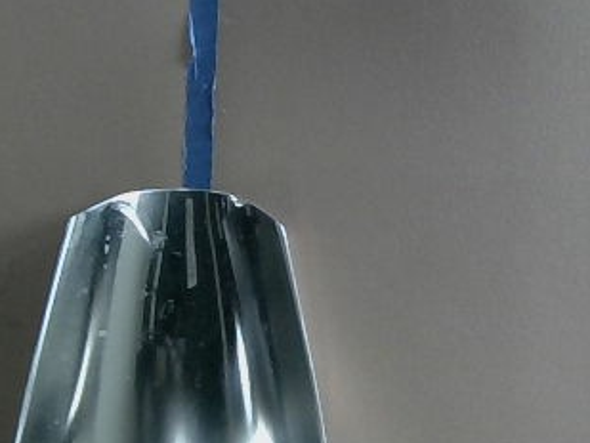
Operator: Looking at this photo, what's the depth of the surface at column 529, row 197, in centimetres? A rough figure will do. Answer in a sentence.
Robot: The camera is 31cm from the surface at column 529, row 197.
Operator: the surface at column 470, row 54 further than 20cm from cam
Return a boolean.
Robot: true
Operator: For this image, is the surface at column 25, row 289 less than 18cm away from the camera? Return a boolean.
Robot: false
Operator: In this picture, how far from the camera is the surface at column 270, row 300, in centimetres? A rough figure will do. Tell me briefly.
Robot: Around 30cm.
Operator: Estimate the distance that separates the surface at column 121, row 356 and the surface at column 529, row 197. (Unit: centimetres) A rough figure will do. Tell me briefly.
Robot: ~15cm
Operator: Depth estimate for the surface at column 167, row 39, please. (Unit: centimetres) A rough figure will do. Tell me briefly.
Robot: About 31cm from the camera.
